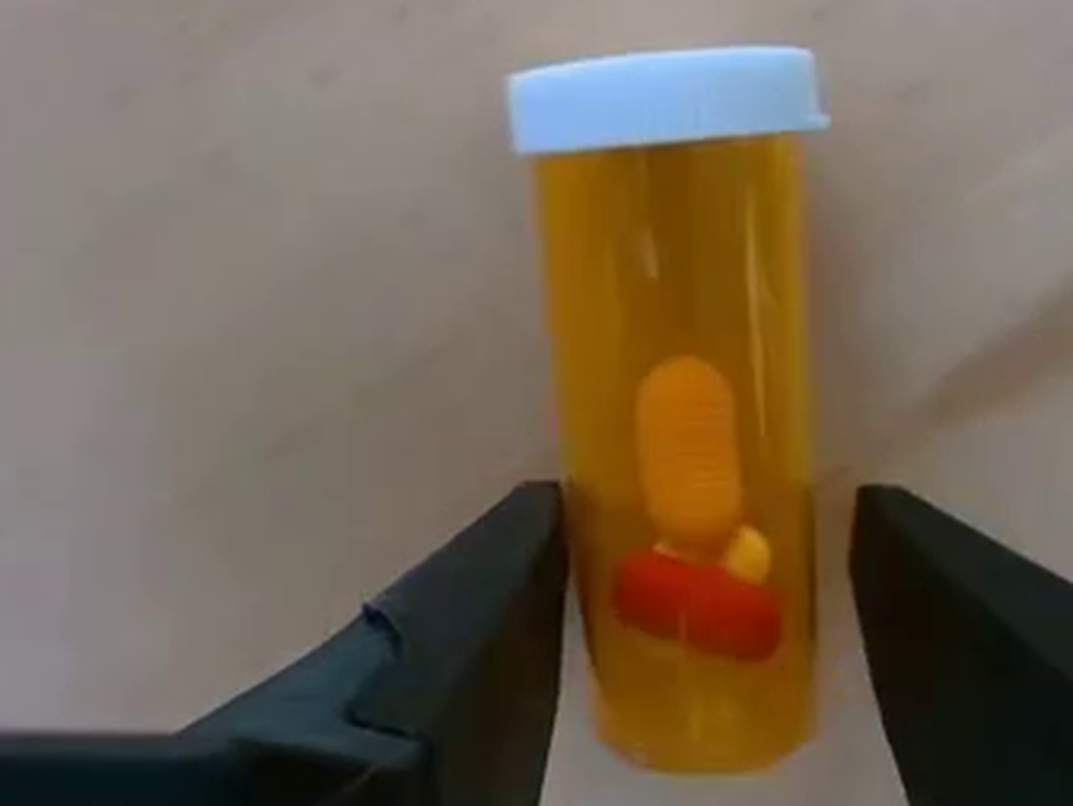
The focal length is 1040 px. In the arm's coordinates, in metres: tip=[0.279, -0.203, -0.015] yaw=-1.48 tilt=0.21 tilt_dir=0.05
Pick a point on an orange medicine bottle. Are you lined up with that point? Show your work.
Orange medicine bottle: at (676, 425)
Spot straight below the gripper: (729, 535)
Offset right in the image ≈ -0.007 m
Offset up in the image ≈ 0.016 m
Image right, in the arm's axes = (cos(yaw), sin(yaw)) = (cos(-1.48), sin(-1.48)) = (0.091, -0.996)
Image up, in the arm's axes = (-sin(yaw), cos(yaw)) = (0.996, 0.091)
Move = offset right * image right + offset up * image up = -0.007 * (0.091, -0.996) + 0.016 * (0.996, 0.091) = (0.015, 0.008) m
Goal = tip + move = (0.279, -0.203) + (0.015, 0.008) = (0.294, -0.195) m
Length of the move = sqrt(0.015^2 + 0.008^2) = 0.017 m
Lined up (within 0.02 m)? 0.017 < 0.02, so yes
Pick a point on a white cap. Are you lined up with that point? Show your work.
White cap: at (667, 100)
Spot straight below the gripper: (729, 535)
Offset right in the image ≈ -0.007 m
Offset up in the image ≈ 0.043 m
Image right, in the arm's axes = (cos(yaw), sin(yaw)) = (cos(-1.48), sin(-1.48)) = (0.091, -0.996)
Image up, in the arm's axes = (-sin(yaw), cos(yaw)) = (0.996, 0.091)
Move = offset right * image right + offset up * image up = -0.007 * (0.091, -0.996) + 0.043 * (0.996, 0.091) = (0.042, 0.011) m
Goal = tip + move = (0.279, -0.203) + (0.042, 0.011) = (0.321, -0.192) m
Length of the move = sqrt(0.042^2 + 0.011^2) = 0.043 m
Lined up (within 0.02 m)? 0.043 >= 0.02, so no
